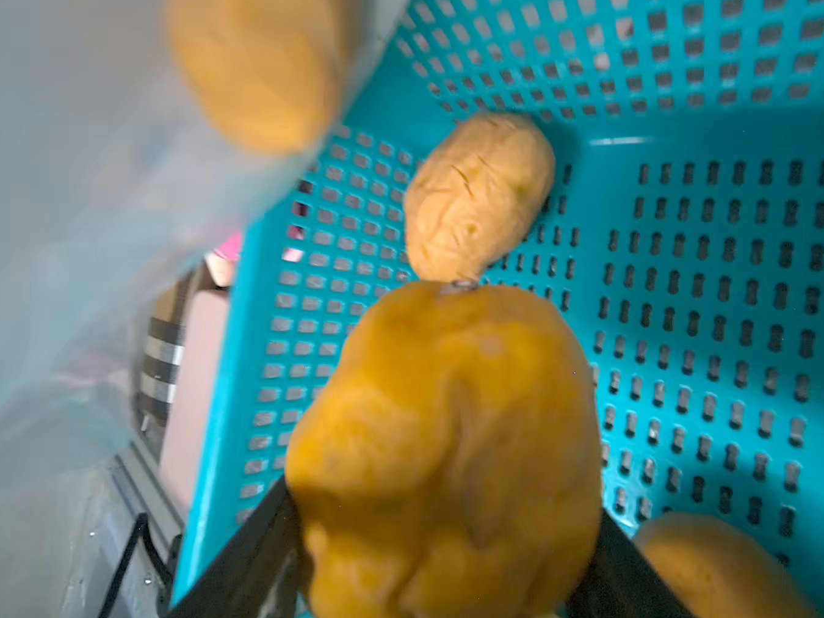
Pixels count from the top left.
> In gripper coordinates, how is the potato seen at x=481, y=184 offset from the fingertips?
1.7 cm right, 3.4 cm up, 11.3 cm forward
> Right or left: which way to slide the gripper toward the basket seen at x=771, y=62?
right
> In the gripper frame, what's the up/down move from the current aim to the basket seen at x=771, y=62?
8.1 cm up
